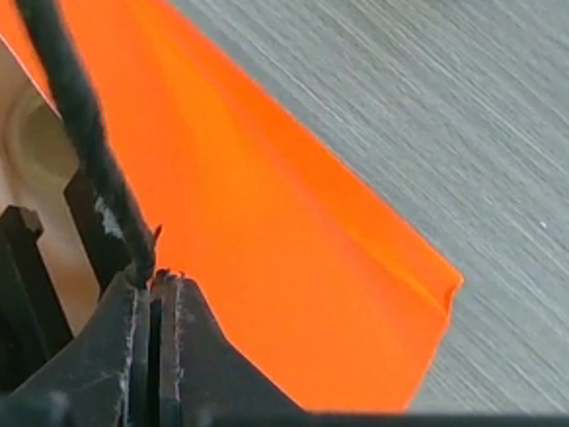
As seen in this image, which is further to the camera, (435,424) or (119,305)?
(119,305)

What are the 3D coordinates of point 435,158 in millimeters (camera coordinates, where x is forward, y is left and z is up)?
(453, -85, 31)

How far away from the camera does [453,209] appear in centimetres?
44.8

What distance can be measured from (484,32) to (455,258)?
0.140m

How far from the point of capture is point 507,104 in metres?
0.468

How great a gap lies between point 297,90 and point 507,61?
0.421 feet

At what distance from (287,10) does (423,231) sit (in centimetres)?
15.2

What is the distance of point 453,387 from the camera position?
42.6 centimetres

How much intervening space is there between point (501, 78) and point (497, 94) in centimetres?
1.0

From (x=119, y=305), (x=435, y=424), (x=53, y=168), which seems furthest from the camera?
(x=53, y=168)

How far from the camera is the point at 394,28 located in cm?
46.8

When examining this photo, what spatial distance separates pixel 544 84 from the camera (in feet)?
1.557

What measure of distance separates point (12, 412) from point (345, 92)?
0.430 meters

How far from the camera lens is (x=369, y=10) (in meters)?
0.468

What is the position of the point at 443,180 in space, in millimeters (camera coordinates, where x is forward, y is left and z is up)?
(451, -89, 19)

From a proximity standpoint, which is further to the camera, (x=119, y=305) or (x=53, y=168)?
(x=53, y=168)

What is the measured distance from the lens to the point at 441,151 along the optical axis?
45.5 centimetres

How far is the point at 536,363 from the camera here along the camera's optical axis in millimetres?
436

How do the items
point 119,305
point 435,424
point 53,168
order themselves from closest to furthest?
1. point 435,424
2. point 119,305
3. point 53,168

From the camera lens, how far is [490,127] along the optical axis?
0.463 metres

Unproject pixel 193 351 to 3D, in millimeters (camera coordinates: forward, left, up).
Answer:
(101, 12, -18)
